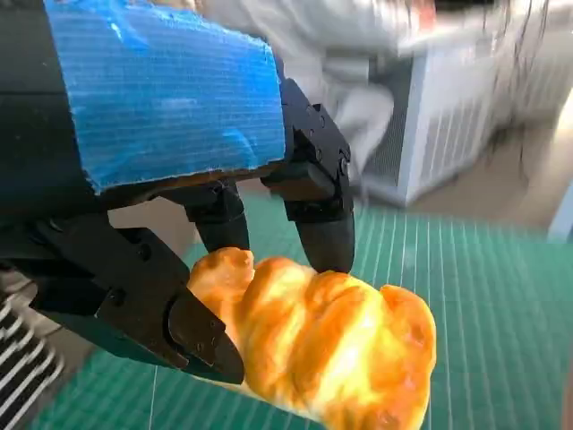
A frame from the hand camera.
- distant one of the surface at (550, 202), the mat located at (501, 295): The surface at (550, 202).
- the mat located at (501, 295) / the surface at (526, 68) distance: 2.0 m.
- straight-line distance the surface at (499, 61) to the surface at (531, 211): 0.7 m.
